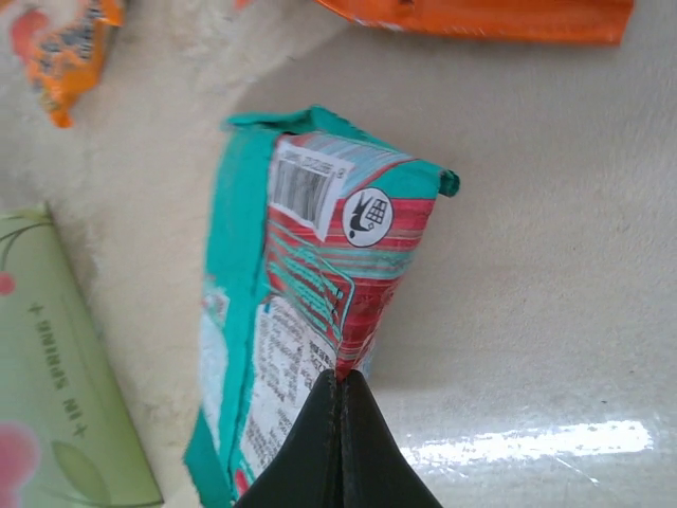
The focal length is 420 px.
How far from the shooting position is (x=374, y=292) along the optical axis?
0.098 meters

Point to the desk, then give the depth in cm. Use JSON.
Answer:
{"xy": [551, 265], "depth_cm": 14.0}

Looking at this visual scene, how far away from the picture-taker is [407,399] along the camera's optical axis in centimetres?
17.3

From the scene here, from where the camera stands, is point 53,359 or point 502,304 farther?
point 53,359

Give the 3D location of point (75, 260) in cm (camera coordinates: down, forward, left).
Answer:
(0.6, 26.0, 16.3)

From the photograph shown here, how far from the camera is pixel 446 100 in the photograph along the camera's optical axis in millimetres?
146

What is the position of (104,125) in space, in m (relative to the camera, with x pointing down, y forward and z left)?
(-0.069, 0.227, 0.127)

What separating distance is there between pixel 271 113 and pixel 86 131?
0.128 metres

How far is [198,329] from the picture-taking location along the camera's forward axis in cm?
22.1

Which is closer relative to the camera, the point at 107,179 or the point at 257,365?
the point at 257,365

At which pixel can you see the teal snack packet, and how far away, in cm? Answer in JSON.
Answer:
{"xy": [318, 265], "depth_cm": 10.6}

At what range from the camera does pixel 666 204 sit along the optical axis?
4.85 inches

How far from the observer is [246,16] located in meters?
0.176

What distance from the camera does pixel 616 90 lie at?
124 millimetres

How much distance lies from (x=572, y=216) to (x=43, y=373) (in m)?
0.259

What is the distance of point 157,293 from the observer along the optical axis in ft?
0.758

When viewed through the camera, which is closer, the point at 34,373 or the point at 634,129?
the point at 634,129

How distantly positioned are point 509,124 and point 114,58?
7.75 inches

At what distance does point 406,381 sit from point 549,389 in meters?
0.053
